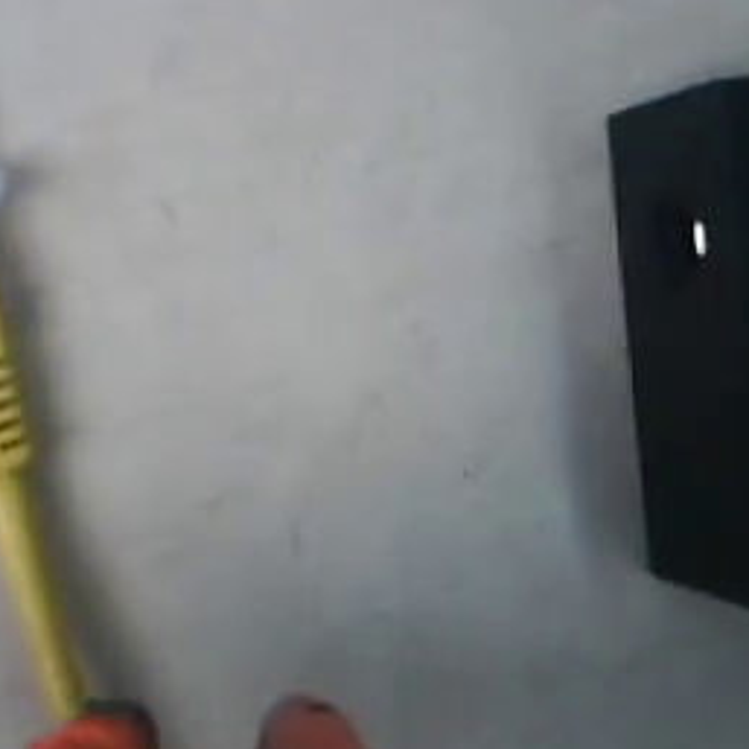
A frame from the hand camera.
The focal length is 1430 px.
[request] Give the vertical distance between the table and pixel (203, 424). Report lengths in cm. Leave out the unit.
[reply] 0.0
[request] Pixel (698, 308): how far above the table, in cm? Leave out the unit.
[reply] 1.7
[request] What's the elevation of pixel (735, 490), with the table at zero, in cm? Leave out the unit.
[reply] 2.1
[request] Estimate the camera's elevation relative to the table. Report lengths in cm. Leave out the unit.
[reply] 15.2
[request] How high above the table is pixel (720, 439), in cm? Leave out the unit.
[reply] 2.0
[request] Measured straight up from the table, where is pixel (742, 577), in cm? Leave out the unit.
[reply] 2.1
